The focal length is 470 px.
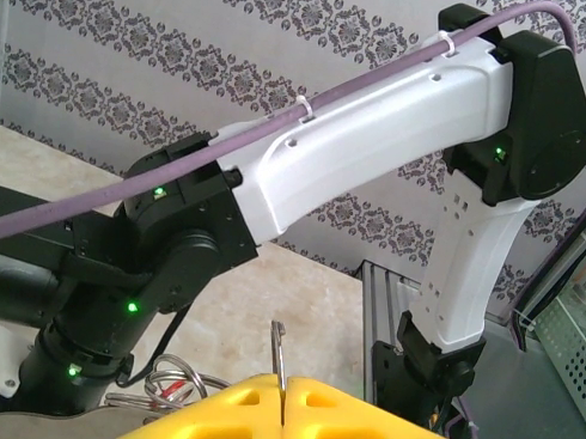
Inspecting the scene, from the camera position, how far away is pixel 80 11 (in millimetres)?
729

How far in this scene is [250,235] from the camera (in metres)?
0.267

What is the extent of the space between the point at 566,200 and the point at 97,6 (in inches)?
31.53

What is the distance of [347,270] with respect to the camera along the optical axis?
869mm

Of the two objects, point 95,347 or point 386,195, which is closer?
point 95,347

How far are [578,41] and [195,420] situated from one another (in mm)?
768

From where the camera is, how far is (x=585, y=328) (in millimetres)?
809

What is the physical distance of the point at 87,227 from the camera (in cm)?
26.5

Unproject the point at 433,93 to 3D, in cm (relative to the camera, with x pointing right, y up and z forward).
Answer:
(8.0, 7.2, 27.3)

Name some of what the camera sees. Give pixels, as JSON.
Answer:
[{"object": "keyring", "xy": [279, 354]}]

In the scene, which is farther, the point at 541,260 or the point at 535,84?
the point at 541,260

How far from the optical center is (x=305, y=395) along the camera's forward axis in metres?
0.082

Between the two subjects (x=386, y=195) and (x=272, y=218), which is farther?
(x=386, y=195)

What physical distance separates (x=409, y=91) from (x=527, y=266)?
26.10 inches

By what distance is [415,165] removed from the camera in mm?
766

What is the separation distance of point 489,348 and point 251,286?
40.9cm

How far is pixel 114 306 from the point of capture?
0.854 feet

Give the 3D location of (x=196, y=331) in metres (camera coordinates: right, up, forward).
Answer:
(-0.114, -0.133, 0.550)
